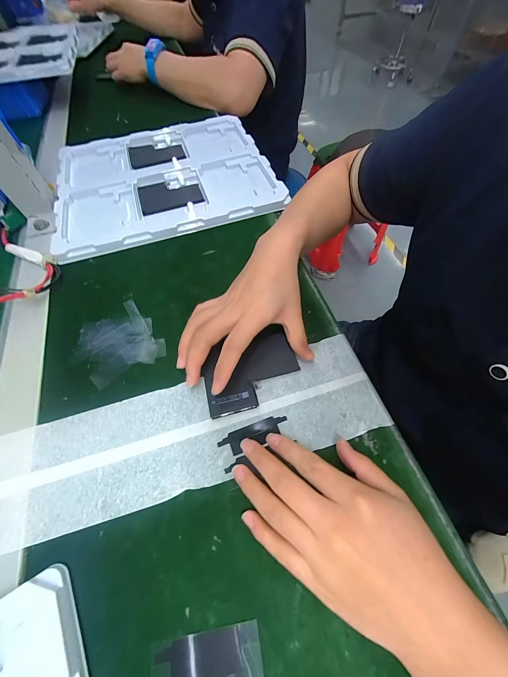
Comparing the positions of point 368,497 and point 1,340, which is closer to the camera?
point 368,497

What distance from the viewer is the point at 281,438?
0.205 meters

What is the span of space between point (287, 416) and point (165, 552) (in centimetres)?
13.3

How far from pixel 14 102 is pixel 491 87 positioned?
76.2cm

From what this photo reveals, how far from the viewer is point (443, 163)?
216 millimetres

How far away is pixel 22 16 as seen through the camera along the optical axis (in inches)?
34.03

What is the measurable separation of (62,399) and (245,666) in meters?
0.240

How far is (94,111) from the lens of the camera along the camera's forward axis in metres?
0.666

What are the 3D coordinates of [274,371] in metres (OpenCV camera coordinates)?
(0.019, 0.032, 0.241)

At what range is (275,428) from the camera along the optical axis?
0.716 feet

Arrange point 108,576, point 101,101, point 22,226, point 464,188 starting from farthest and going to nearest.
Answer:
point 101,101
point 22,226
point 464,188
point 108,576

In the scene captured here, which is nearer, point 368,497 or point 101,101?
point 368,497

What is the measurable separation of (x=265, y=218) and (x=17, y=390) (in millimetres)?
344

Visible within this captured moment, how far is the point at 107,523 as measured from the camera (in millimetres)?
190

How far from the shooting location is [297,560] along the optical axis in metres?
0.159

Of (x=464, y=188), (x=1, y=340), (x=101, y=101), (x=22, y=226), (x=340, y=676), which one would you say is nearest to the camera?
(x=340, y=676)

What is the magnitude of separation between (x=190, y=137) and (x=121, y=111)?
33.3 cm

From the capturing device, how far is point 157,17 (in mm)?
691

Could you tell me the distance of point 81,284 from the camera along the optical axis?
302mm

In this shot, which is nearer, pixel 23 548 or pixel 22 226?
pixel 23 548

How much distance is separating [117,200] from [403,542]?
1.590 ft

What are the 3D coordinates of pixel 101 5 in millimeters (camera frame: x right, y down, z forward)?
(-427, -936, 706)

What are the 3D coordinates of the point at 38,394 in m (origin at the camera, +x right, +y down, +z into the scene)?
(-0.205, 0.053, 0.239)
